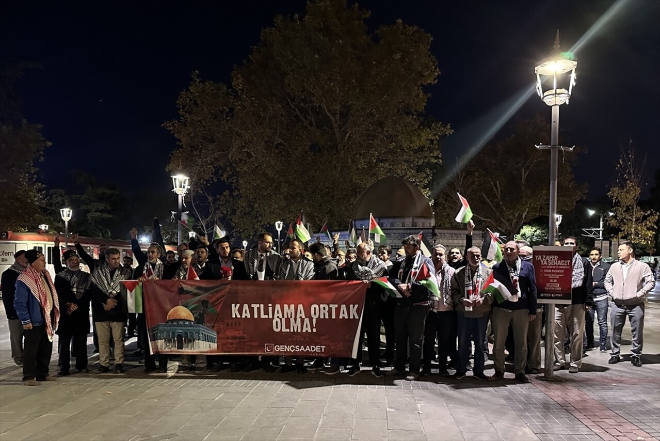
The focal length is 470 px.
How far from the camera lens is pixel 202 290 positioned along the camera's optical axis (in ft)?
23.5

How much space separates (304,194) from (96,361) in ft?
43.5

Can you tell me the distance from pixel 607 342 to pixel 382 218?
8.80 metres

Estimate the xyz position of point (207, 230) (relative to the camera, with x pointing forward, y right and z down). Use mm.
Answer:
(36156, -9392, 773)

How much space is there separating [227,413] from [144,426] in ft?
2.91

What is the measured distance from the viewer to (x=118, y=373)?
723 centimetres

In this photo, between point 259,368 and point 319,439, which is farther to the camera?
point 259,368

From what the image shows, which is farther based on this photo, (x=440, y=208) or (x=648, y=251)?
(x=440, y=208)

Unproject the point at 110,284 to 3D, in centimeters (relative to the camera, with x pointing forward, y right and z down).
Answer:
(727, -339, 98)

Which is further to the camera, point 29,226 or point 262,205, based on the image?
point 29,226

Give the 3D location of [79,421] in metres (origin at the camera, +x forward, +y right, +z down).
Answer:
(5.22, -2.78, 2.22)

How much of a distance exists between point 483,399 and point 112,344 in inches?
237

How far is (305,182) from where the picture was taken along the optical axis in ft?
66.7

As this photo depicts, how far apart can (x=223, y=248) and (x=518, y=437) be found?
5145mm

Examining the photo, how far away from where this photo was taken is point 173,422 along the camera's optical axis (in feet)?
16.9

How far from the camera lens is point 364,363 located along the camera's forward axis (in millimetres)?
7785

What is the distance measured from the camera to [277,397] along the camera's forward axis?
5.96 m

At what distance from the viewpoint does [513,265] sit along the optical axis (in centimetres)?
684

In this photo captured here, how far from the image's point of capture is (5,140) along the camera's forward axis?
2267 centimetres

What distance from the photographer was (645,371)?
295 inches

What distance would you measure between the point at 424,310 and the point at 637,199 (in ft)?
92.8

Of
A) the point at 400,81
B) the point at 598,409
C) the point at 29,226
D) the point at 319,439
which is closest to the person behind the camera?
the point at 319,439

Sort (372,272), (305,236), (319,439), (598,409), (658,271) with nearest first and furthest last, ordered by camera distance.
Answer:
(319,439), (598,409), (372,272), (305,236), (658,271)
